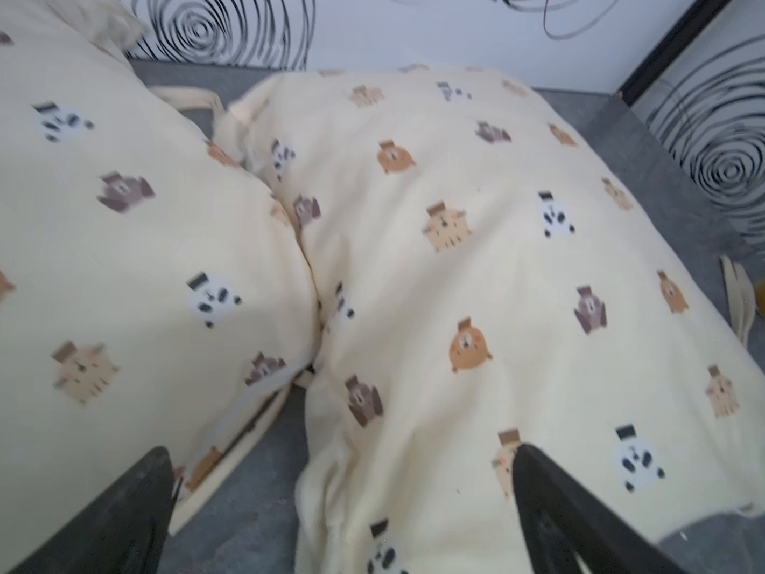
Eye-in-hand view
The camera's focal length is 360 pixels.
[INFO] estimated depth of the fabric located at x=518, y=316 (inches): 8.4
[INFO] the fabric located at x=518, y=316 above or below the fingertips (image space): above
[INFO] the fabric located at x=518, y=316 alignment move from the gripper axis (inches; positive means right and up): [+4.1, -1.6]
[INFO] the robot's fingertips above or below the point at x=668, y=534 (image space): above
